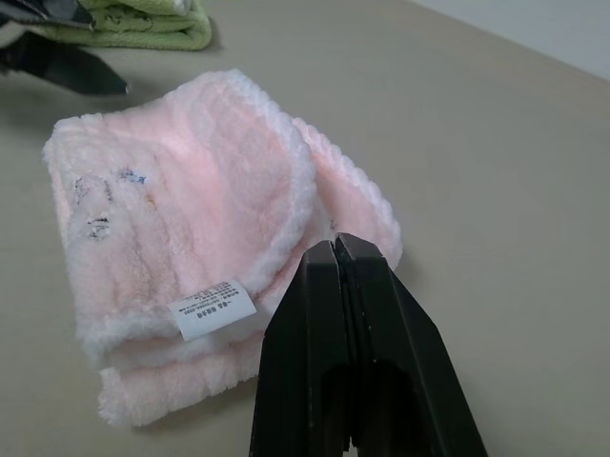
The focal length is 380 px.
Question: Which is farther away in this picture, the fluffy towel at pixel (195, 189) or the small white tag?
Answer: The fluffy towel.

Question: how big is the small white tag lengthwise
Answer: About 0.022 m.

